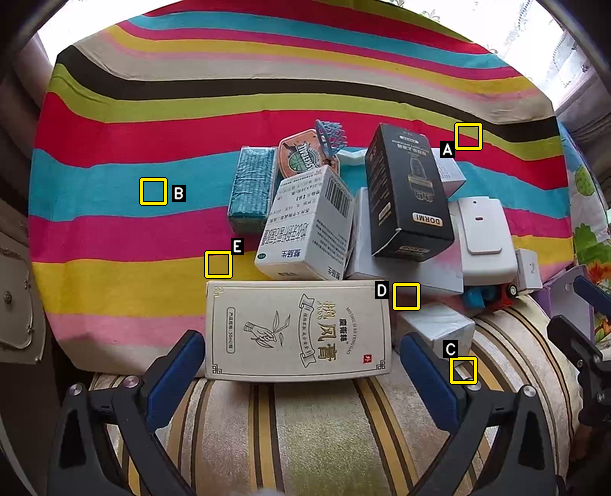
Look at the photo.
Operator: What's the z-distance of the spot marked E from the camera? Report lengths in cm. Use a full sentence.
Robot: Looking through the camera, the spot marked E is about 17.0 centimeters away.
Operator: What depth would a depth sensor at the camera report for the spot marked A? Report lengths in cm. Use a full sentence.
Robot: The camera is separated from the spot marked A by 26.0 centimeters.
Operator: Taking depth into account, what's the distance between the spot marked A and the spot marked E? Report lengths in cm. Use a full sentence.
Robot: A straight line from the spot marked A to the spot marked E would be 39.4 centimeters long.
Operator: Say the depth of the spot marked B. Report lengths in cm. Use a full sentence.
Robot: The z-distance from the camera to the spot marked B is 18.0 centimeters.
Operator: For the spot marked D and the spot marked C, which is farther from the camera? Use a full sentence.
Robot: Between the spot marked C and the spot marked D, the one that lies farther from the camera is the spot marked D.
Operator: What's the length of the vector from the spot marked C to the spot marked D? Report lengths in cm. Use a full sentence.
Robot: A straight line from the spot marked C to the spot marked D would be 7.4 centimeters long.
